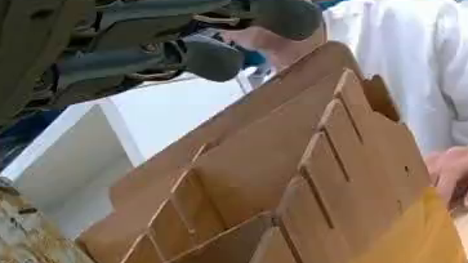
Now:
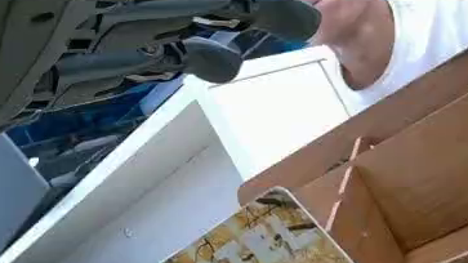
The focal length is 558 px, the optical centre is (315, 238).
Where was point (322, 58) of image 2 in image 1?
hidden
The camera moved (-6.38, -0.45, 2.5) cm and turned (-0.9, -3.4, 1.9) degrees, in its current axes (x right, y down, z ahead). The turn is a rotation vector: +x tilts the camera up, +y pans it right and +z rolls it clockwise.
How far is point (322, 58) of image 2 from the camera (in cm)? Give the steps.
In image 1: hidden, so can't triangulate
Estimated depth ~ 59.3 cm
